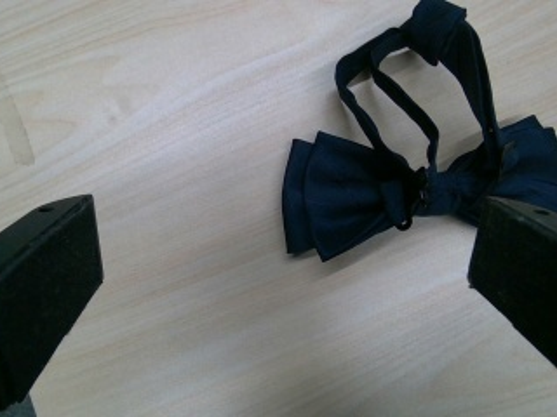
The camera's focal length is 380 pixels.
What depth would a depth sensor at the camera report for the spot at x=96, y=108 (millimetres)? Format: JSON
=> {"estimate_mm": 171}
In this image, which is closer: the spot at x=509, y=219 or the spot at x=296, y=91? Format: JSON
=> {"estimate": "spot at x=509, y=219"}
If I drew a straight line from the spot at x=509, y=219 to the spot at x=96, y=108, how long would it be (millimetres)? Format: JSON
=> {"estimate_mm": 168}
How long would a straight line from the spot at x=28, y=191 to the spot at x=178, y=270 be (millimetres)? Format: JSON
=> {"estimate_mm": 79}
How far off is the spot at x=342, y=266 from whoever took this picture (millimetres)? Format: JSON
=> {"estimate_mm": 163}
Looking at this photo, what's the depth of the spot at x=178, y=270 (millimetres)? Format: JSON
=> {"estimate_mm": 163}
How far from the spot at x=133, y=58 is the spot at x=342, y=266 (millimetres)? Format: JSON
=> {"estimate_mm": 135}
